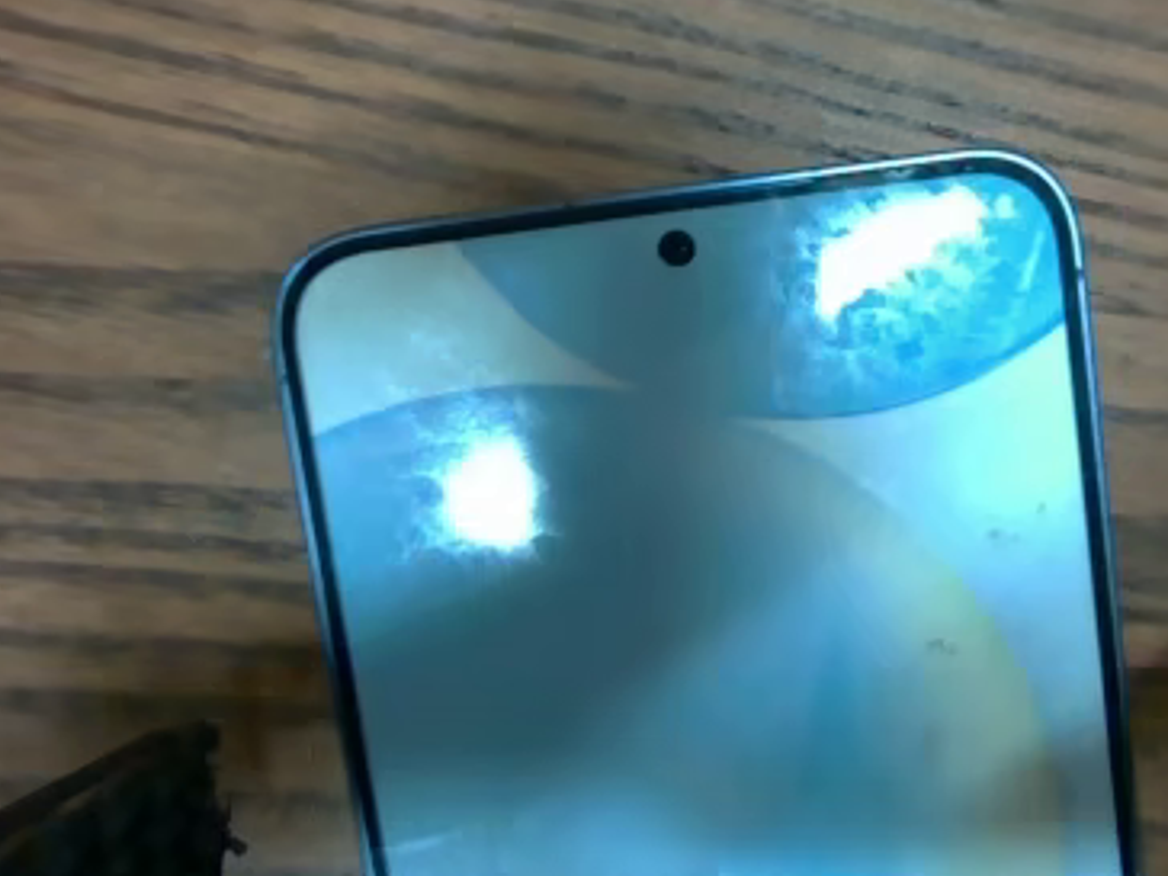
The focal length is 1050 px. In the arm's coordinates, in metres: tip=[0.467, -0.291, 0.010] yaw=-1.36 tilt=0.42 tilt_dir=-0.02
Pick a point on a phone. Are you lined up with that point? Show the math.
Phone: at (694, 412)
Going straight down, the gripper lands at: (706, 774)
Error right in the picture ≈ -0.002 m
Error up in the picture ≈ 0.035 m
Picture right, in the arm's axes = (cos(yaw), sin(yaw)) = (cos(-1.36), sin(-1.36)) = (0.209, -0.978)
Picture up, in the arm's axes = (-sin(yaw), cos(yaw)) = (0.978, 0.209)
Move = error right · picture right + error up · picture up = -0.002 · (0.209, -0.978) + 0.035 · (0.978, 0.209) = (0.034, 0.009) m
Goal = tip + move = (0.467, -0.291) + (0.034, 0.009) = (0.501, -0.282) m
Length of the move = √(0.034² + 0.009²) = 0.035 m
Lined up (within 0.02 m)? 0.035 ≥ 0.02, so no
